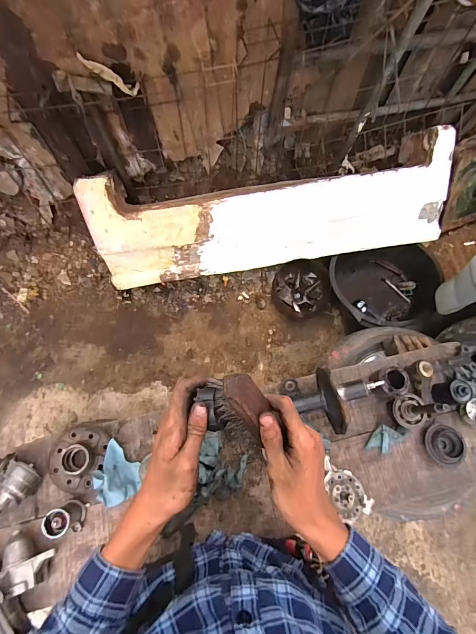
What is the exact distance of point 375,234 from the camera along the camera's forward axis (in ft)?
4.614

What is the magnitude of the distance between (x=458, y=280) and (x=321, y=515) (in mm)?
1123

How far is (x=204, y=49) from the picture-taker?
36.54 inches

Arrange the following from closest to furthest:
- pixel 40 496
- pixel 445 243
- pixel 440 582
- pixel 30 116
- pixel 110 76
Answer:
1. pixel 40 496
2. pixel 110 76
3. pixel 30 116
4. pixel 440 582
5. pixel 445 243

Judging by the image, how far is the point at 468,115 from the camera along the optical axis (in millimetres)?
1414

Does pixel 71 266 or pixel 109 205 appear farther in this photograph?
pixel 71 266

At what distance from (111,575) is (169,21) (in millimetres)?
1086

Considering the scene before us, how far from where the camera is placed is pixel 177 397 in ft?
1.144

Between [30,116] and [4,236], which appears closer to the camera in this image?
[30,116]

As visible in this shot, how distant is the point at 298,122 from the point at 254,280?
0.639 metres

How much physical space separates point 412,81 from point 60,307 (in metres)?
1.624

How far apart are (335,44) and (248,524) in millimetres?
1335

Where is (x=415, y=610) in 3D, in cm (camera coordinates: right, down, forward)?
(16.8, 27.8, 32.7)

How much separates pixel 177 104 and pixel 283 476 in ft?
3.635

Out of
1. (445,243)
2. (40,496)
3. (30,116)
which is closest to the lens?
(40,496)

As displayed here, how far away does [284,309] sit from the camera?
4.807 feet

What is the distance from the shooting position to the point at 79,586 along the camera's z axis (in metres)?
0.306

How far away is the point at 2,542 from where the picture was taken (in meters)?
0.740

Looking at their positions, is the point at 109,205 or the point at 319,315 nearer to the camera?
the point at 109,205

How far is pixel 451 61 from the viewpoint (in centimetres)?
123.6

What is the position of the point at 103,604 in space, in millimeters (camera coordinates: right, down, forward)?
(-117, 250, 300)

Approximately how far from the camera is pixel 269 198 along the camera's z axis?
4.019 ft

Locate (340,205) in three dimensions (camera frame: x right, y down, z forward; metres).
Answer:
(0.388, -0.425, 1.315)
